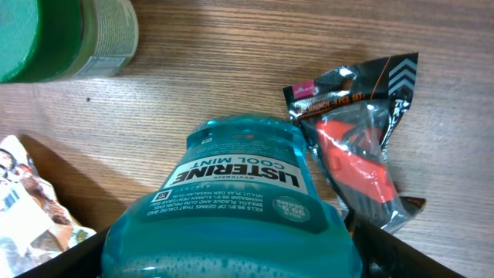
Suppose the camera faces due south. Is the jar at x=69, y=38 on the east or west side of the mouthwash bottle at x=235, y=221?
East
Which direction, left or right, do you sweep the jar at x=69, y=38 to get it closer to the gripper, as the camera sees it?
Right
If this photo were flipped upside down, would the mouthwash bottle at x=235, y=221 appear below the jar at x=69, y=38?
No
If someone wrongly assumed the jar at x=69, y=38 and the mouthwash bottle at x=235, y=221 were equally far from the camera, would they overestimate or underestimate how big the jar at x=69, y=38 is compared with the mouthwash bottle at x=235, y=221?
Underestimate
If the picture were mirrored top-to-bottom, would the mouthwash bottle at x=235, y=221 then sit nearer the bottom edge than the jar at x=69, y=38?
No
